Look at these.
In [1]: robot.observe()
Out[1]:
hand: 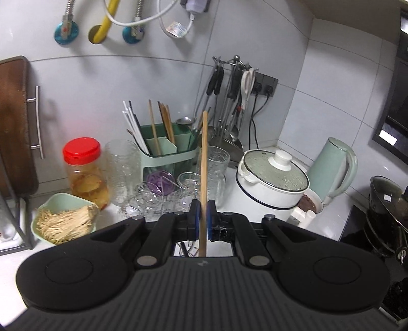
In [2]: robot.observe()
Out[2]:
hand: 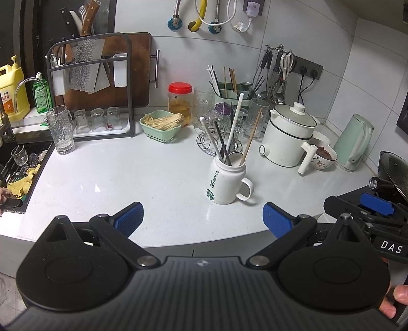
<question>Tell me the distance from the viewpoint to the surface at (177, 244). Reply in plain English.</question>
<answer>Roughly 38.9 cm from the viewpoint.</answer>
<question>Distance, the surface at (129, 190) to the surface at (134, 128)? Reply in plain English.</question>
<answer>approx 29.0 cm</answer>
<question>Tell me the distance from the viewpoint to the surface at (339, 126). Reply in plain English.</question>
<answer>Approximately 98.4 cm.</answer>
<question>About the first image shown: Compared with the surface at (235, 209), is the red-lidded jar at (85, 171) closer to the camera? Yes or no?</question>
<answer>Yes</answer>
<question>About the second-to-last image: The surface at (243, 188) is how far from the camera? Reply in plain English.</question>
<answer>About 40.8 cm.</answer>
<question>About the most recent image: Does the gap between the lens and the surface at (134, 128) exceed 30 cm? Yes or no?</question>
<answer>Yes</answer>
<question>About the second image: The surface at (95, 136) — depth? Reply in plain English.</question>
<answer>63.0 cm.</answer>
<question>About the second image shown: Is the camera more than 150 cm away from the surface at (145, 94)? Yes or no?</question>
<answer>No</answer>
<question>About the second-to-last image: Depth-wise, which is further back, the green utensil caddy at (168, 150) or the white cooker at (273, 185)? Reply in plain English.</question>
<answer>Probably the green utensil caddy.</answer>
